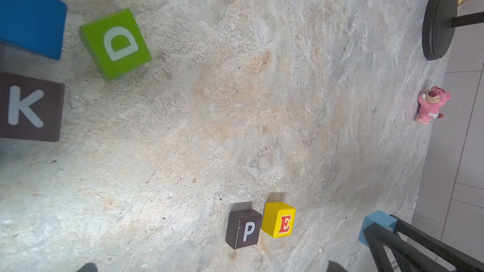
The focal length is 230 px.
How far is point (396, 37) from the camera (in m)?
0.36
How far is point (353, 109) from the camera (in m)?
0.32
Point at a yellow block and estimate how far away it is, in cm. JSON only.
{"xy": [280, 213], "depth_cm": 23.8}
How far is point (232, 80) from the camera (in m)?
0.20
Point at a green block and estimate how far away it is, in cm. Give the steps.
Pixel: (112, 36)
Endpoints: (91, 55), (140, 32)
Size in pixels = √((140 - 91)² + (55 - 32)²) = 54 px
Real size ≈ 3.0 cm
Depth = focal length · real size / size in pixels = 230 · 3.0 / 54 = 12.8 cm
